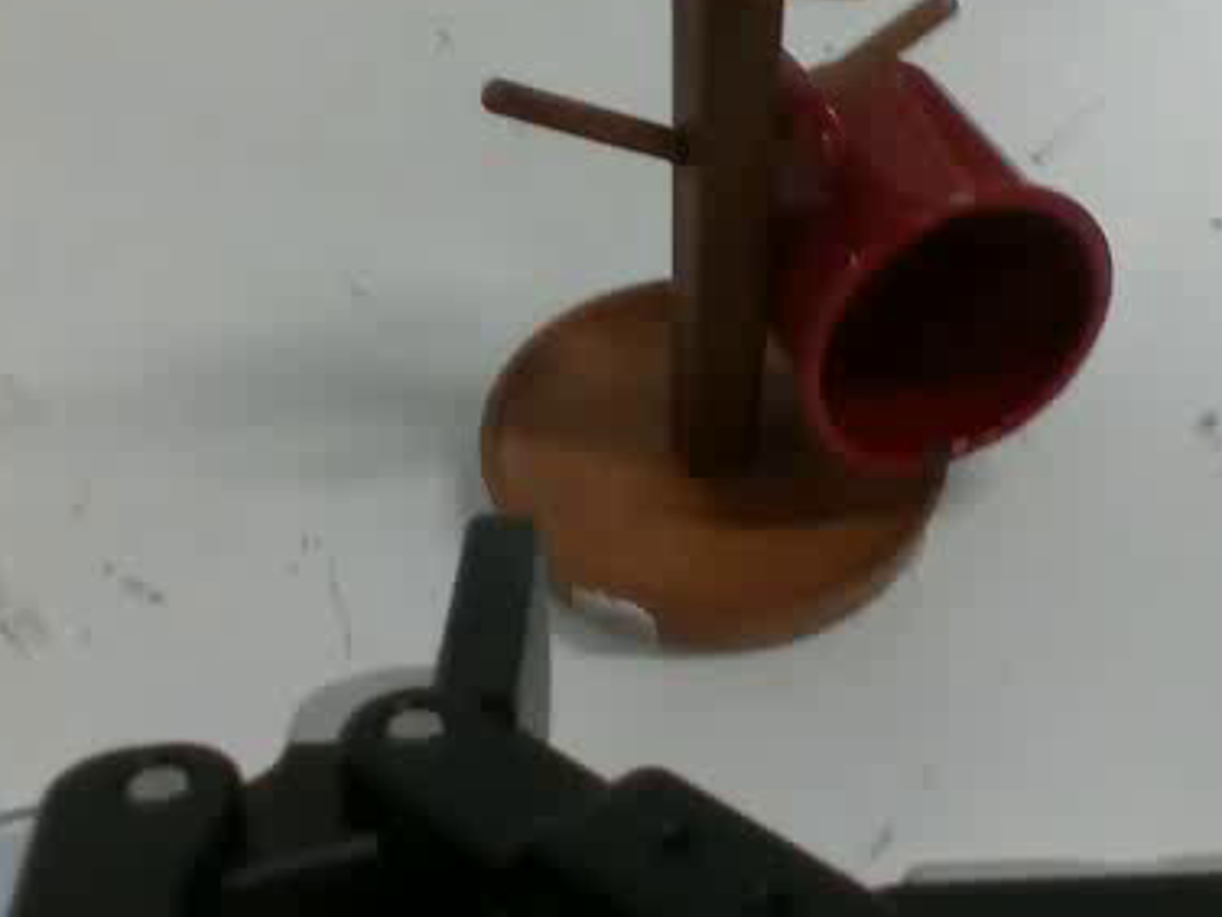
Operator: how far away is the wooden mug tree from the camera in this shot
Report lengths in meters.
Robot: 0.615
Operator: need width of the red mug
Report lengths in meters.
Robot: 0.096
